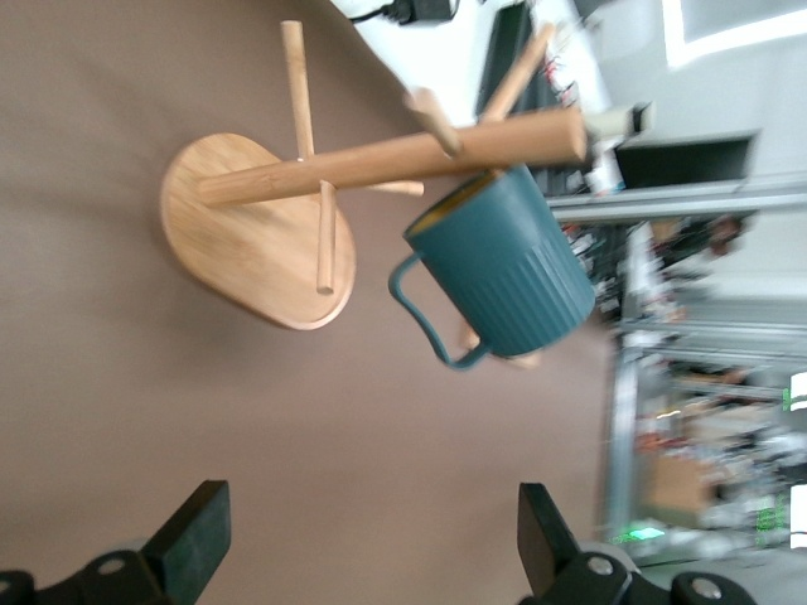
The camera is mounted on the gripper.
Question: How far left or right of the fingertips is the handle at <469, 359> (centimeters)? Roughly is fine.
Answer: Looks like 5 centimeters to the right.

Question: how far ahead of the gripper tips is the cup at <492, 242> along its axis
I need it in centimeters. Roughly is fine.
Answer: Roughly 10 centimeters ahead of the tips.

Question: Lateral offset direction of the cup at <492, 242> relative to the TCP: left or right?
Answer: For the cup at <492, 242>, it's right.

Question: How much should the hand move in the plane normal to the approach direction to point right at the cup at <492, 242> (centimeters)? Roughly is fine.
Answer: You'd move 5 centimeters to the right and 9 centimeters up.

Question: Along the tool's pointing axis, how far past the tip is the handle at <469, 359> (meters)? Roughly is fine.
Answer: 0.14 meters or so.

